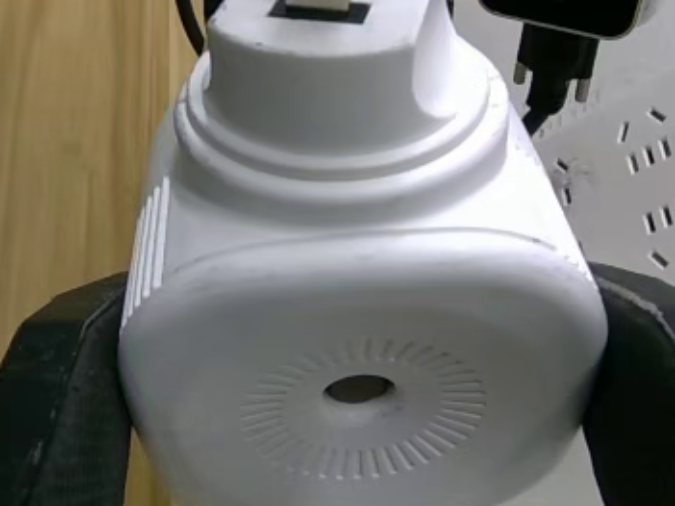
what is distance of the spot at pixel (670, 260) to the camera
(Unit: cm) Approximately 27.0 centimeters.
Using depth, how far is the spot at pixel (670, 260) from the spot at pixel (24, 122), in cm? It's about 35.3 centimeters.
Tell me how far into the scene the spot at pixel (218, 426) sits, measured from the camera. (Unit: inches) That's 3.5 inches.
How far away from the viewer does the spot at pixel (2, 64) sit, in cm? It's about 44.0 centimeters away.
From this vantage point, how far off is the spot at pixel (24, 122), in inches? Looks like 17.0 inches.
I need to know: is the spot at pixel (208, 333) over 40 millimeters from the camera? Yes.
